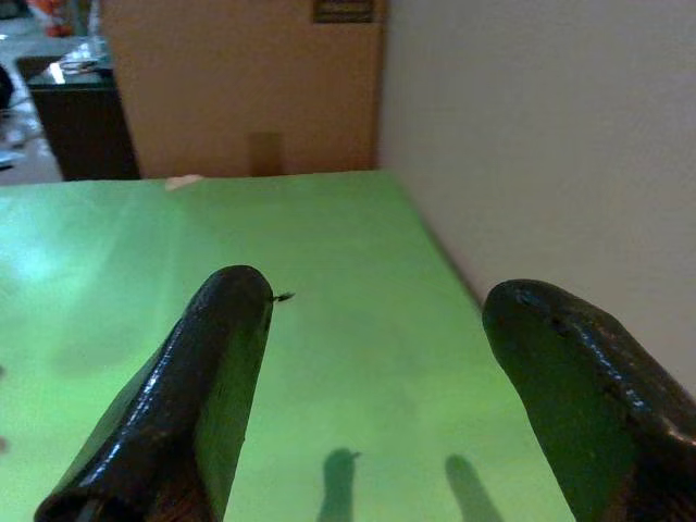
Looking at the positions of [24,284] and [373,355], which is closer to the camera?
[373,355]

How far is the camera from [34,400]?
11.23 inches

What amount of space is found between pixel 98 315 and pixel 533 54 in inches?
14.61

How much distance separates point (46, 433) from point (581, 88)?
36.9 centimetres

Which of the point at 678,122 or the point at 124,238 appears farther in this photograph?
the point at 124,238

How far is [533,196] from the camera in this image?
0.299 meters

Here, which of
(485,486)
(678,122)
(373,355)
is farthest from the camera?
(373,355)

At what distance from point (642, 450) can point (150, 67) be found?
1.897 ft

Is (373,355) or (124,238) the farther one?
(124,238)

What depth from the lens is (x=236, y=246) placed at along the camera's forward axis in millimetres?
442

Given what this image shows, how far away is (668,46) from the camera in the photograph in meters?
0.193

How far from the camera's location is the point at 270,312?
0.102 meters

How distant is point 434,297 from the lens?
0.383m

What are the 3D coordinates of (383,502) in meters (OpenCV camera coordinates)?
(0.020, 0.133, 0.237)

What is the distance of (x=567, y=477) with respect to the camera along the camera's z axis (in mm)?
78

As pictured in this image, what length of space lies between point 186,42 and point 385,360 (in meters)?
0.422

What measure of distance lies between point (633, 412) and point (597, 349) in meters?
0.011

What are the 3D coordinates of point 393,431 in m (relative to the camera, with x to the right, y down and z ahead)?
(0.029, 0.109, 0.273)

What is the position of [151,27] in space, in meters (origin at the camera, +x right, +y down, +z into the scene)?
(-0.214, -0.250, 0.488)

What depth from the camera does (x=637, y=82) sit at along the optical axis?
21.0 centimetres

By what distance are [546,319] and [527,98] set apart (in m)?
0.259

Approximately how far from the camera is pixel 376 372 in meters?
0.312

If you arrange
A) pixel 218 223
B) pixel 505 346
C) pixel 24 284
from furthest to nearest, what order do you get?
pixel 218 223 > pixel 24 284 > pixel 505 346
